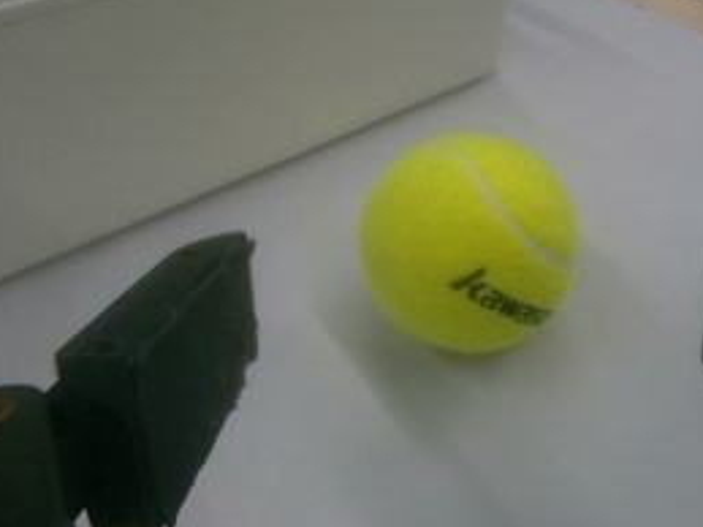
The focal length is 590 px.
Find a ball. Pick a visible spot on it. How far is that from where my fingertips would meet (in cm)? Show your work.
Where the fingertips would meet: at (471, 259), depth ≈ 11.2 cm
Ball: at (470, 240), depth ≈ 15.4 cm
Ahead = object depth - fingertip depth = 15.4 - 11.2 = 4.2 cm
Right of the fingertips ≈ 0.3 cm
Down from the fingertips ≈ -0.3 cm
Straight-line distance = sqrt(ahead^2 + right^2 + down^2) = sqrt(4.2^2 + 0.3^2 + (-0.3)^2) = 4.2 cm
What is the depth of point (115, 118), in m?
0.200
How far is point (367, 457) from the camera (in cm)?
17.0
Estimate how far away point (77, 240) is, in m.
0.218
